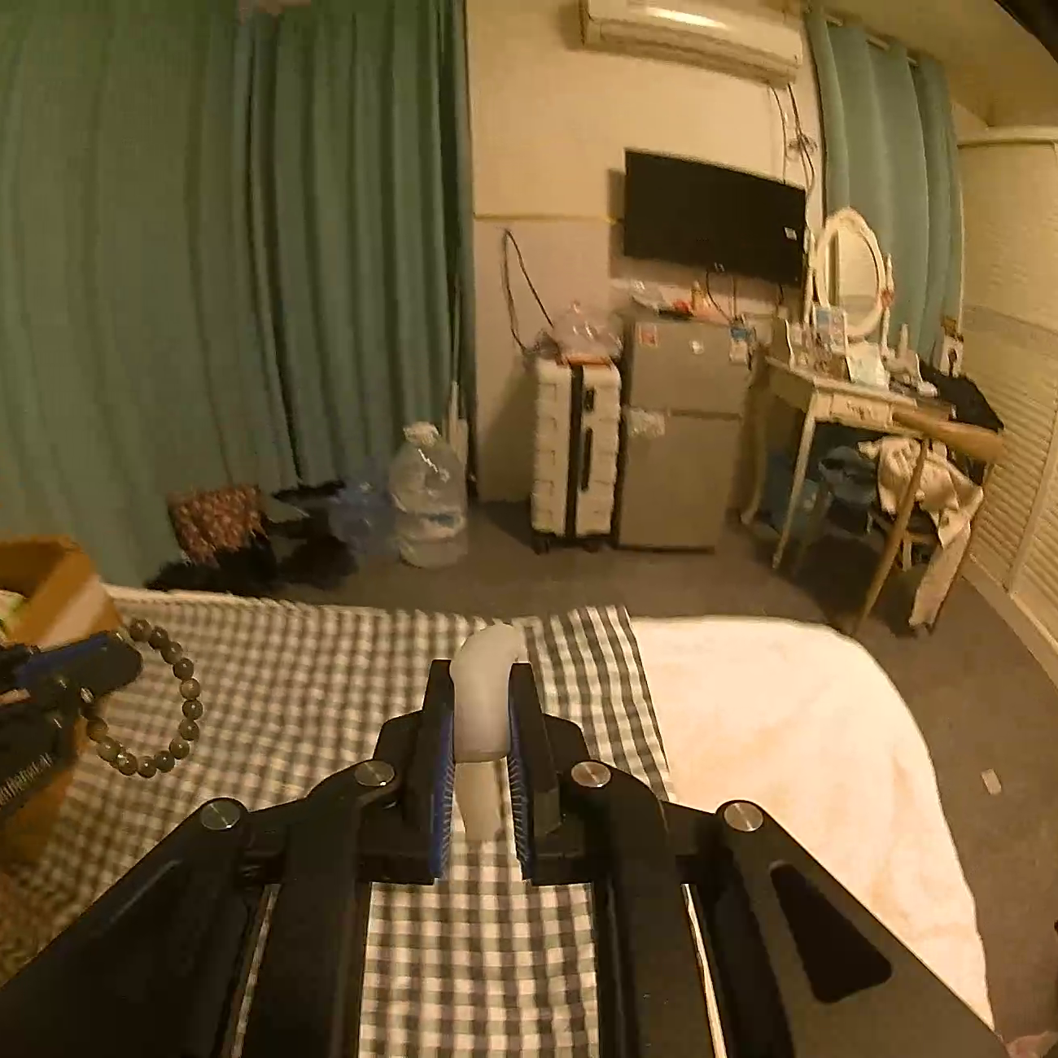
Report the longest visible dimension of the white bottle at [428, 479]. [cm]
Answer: 46.0
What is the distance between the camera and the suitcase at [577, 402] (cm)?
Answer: 143.6
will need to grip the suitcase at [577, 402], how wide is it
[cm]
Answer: 26.0
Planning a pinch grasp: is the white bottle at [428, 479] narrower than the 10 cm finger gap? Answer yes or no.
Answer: no
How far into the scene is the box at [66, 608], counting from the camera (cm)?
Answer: 30.6
